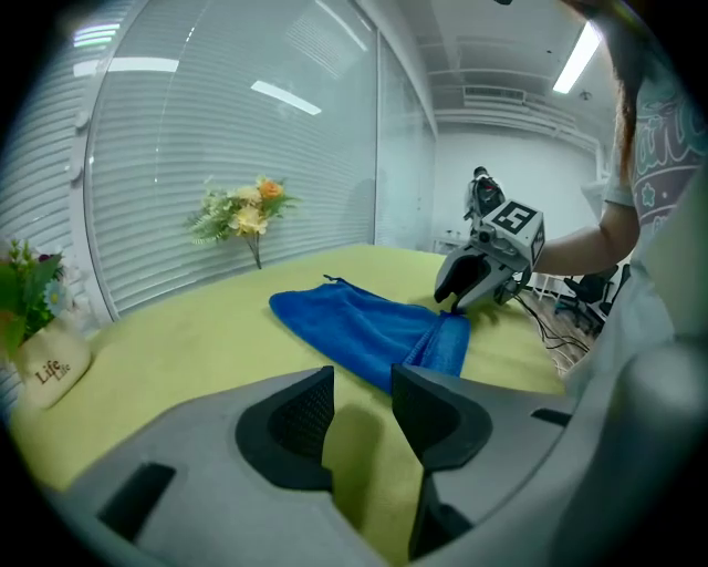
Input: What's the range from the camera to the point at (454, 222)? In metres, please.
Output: Around 2.427 metres
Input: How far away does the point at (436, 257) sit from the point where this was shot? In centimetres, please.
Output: Around 60.7 centimetres
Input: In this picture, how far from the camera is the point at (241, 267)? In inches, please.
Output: Around 15.2 inches
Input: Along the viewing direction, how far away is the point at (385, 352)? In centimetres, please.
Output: Around 15.6 centimetres
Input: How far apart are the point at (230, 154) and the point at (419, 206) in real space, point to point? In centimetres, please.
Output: Around 191.1 centimetres
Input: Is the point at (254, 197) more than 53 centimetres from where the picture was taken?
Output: No
